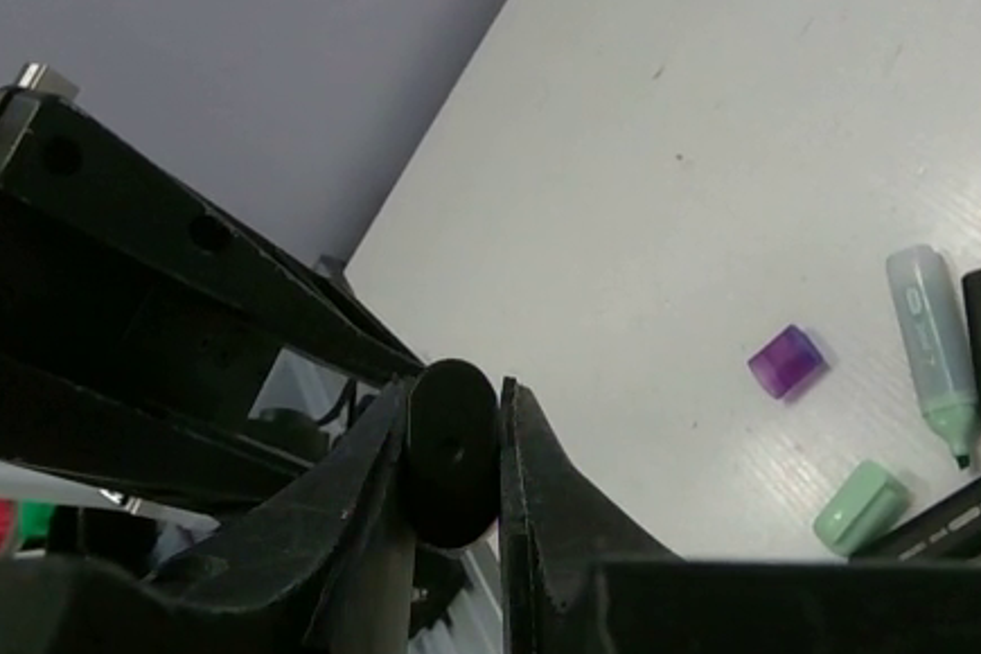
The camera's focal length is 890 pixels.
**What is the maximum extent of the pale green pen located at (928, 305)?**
4.0 in

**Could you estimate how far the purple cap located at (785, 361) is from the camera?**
17.5 in

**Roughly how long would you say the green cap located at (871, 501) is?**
1.7 in

